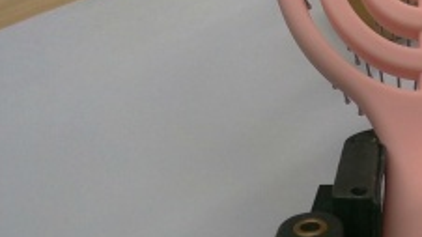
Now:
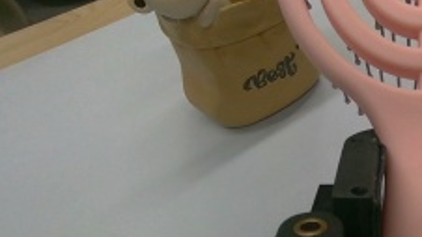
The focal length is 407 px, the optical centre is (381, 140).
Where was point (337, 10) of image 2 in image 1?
moved
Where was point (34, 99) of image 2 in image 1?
[171, 8]
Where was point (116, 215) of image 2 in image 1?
[282, 114]
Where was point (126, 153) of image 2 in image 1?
[276, 61]
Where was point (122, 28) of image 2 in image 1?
out of view
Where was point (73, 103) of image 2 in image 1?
[211, 13]
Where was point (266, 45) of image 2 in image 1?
out of view
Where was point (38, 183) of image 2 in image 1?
[198, 84]
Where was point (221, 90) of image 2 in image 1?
hidden
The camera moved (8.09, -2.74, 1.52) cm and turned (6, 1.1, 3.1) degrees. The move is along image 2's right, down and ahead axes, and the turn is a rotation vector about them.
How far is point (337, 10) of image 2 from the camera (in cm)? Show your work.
In image 1: it moved, so can't triangulate
Depth ~ 8.3 cm
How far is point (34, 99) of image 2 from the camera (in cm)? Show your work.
In image 1: (171, 8)
Lens distortion: too large to triangulate
Depth ~ 28.0 cm
